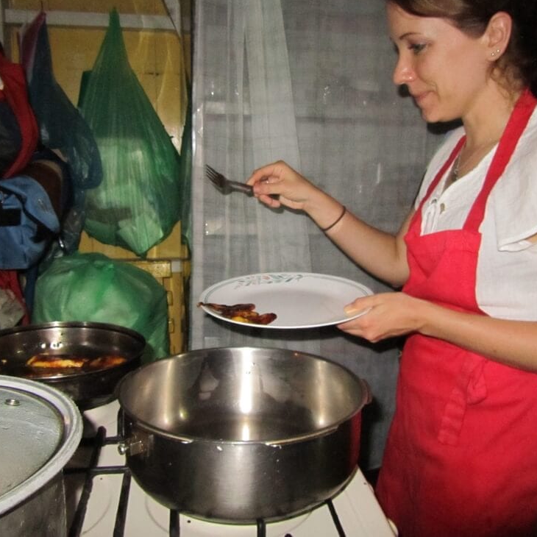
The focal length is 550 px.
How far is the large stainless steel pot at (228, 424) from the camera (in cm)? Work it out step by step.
Endpoints: (118, 399), (369, 399)
Actual size ≈ 38.7 cm
Size in pixels = 369 - 118 = 251 px
Depth = focal length · actual size / size in pixels = 550 · 38.7 / 251 = 84.8 cm
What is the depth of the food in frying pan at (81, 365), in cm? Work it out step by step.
Endpoints: (26, 363), (123, 363)
Actual size ≈ 21.2 cm
Size in pixels = 123 - 26 = 97 px
Depth = focal length · actual size / size in pixels = 550 · 21.2 / 97 = 120.2 cm
